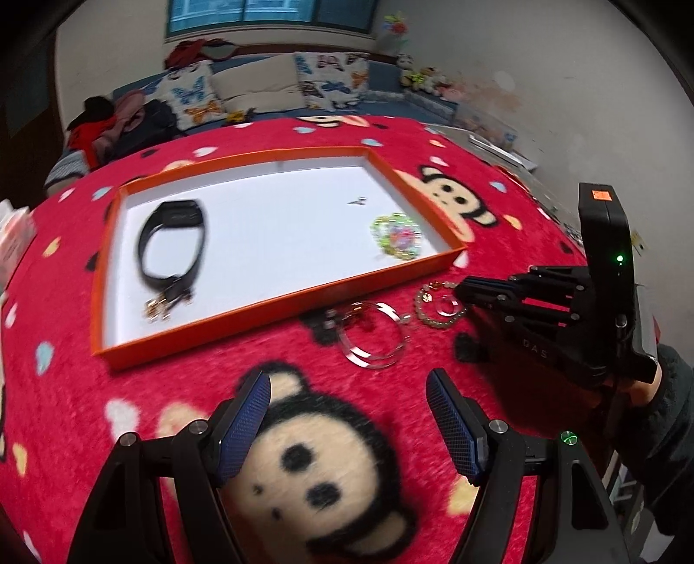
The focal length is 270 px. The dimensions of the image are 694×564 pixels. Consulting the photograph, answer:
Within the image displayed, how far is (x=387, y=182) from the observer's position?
289mm

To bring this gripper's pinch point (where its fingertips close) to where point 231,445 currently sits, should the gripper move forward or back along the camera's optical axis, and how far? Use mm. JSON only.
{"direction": "back", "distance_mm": 60}

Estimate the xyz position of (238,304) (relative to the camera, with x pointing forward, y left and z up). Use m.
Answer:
(0.175, 0.076, -0.002)

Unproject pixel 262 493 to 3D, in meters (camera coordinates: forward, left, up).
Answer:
(0.113, 0.047, -0.105)

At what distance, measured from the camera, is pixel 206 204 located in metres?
0.223

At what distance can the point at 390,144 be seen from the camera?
1.254 feet

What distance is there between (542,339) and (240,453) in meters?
0.169

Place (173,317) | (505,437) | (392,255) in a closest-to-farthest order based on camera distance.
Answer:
(505,437), (173,317), (392,255)

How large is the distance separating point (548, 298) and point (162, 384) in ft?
0.975

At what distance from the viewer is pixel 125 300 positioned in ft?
0.498

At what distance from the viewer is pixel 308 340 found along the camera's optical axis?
0.173 metres

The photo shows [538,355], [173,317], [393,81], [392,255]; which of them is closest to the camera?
[538,355]

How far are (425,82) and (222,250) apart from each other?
2.339 metres

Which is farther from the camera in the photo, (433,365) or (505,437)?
(433,365)

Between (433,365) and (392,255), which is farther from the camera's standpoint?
(392,255)

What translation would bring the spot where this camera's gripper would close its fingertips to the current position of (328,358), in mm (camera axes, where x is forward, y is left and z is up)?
(38, 12, -2)

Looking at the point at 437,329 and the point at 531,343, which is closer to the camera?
the point at 531,343

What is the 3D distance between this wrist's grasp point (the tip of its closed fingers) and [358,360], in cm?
4.2

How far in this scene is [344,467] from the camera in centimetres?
13.1

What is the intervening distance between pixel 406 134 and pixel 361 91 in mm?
1659

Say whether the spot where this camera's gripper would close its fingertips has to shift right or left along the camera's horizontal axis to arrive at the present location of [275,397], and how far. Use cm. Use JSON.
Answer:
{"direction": "left", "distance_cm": 4.3}

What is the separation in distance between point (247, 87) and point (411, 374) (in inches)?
70.53

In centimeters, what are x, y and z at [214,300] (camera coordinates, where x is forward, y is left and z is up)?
(17.3, 9.5, 0.1)

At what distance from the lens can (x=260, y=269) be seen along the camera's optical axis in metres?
0.196

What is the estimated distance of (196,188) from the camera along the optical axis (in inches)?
9.17

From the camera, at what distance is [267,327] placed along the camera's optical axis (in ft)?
0.564
